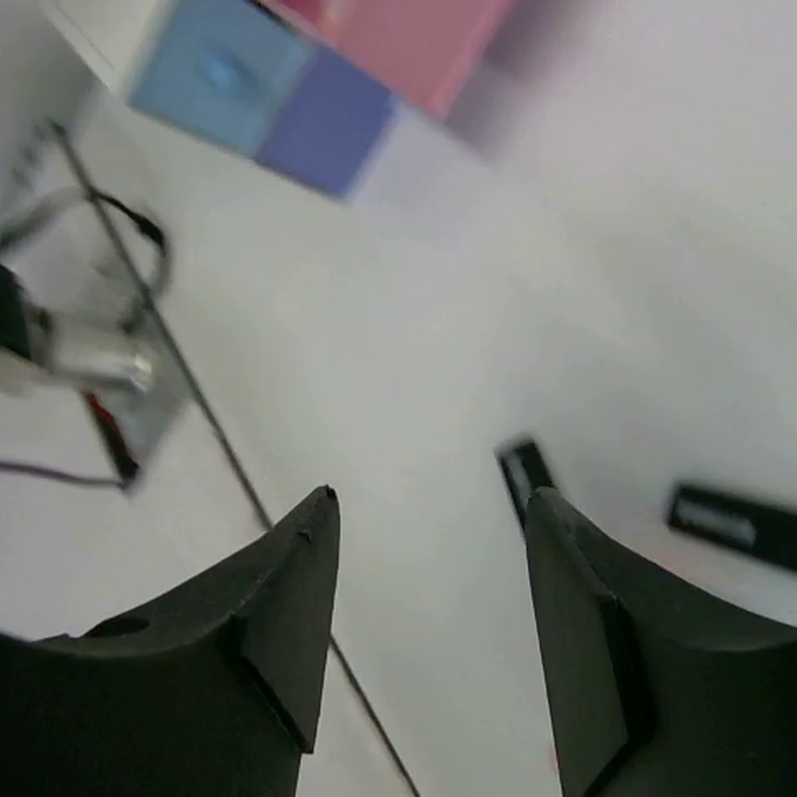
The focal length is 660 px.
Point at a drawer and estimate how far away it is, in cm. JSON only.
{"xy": [224, 65], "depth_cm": 34.5}
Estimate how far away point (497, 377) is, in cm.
37.6
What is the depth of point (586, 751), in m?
0.089
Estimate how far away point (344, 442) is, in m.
0.439
